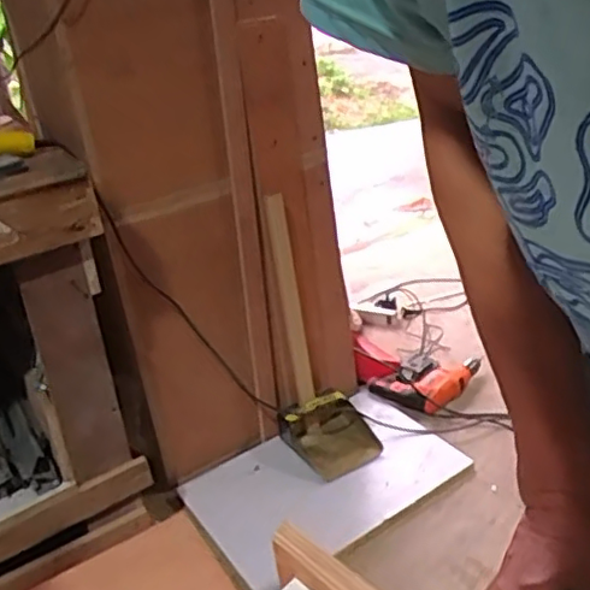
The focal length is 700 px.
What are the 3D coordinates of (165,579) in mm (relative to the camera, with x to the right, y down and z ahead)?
(-148, 325, 844)

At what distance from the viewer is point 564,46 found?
20.7cm

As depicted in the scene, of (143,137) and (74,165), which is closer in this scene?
(74,165)

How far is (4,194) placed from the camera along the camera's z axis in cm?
103.0

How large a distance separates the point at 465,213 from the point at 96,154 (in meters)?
0.93

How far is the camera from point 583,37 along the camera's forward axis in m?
0.20

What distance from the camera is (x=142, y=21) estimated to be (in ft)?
4.03

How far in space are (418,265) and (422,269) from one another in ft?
0.08

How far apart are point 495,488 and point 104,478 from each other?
0.80 metres

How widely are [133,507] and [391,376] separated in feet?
2.41

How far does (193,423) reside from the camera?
1.62 metres

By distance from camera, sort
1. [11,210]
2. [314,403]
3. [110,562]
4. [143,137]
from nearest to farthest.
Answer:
[110,562] < [11,210] < [143,137] < [314,403]

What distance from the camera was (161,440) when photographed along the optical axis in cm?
156.1

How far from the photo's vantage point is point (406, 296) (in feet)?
7.05

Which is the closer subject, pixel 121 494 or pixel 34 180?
pixel 34 180

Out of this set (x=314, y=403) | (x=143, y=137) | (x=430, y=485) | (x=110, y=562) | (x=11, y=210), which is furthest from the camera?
(x=314, y=403)

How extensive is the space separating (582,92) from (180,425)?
4.793ft

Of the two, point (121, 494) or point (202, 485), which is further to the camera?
point (202, 485)

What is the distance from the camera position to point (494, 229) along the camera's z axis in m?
0.42

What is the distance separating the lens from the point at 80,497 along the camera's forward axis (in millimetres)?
1325

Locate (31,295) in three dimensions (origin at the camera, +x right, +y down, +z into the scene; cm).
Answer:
(-43.3, -0.1, 116.9)

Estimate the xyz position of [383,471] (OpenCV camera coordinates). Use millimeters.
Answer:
(193, 380, 1553)

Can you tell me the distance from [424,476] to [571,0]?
1.42m
